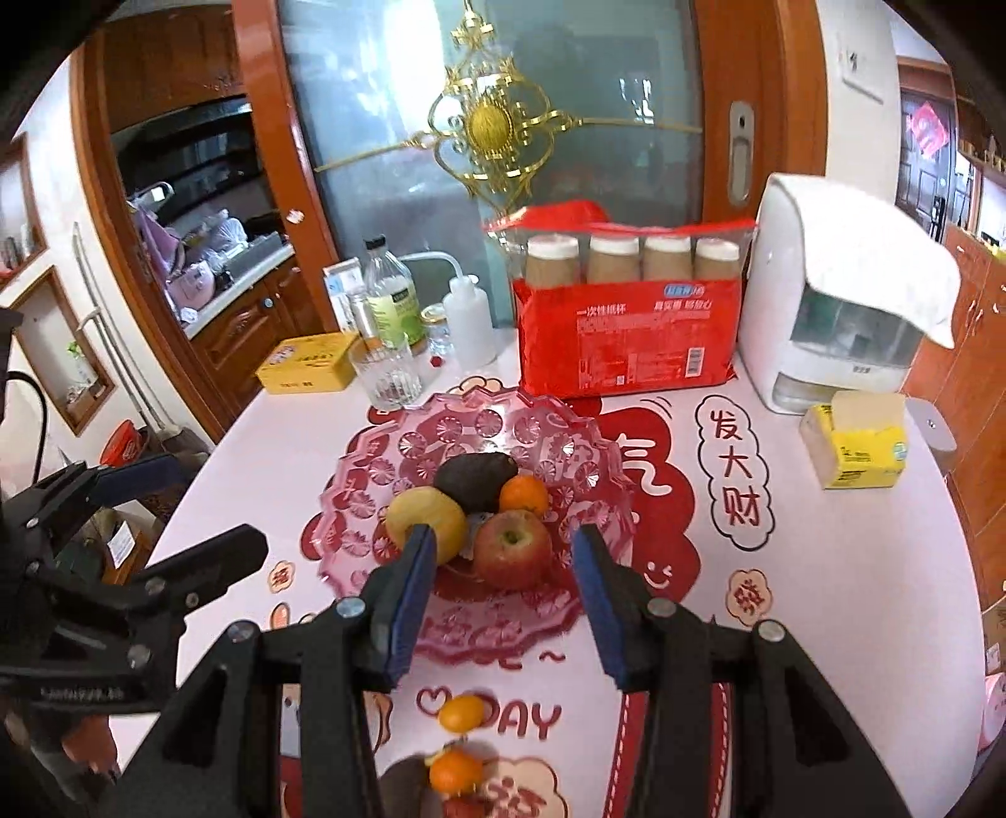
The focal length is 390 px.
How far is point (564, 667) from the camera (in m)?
0.264
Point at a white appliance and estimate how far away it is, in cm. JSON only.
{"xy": [818, 330], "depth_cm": 31.0}
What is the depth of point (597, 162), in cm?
42.1
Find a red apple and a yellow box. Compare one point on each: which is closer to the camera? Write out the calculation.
Red apple: at (511, 555), depth ≈ 27.8 cm
Yellow box: at (312, 362), depth ≈ 54.4 cm
Depths: 27.8 < 54.4
Closer to the camera: red apple
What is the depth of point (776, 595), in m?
0.266
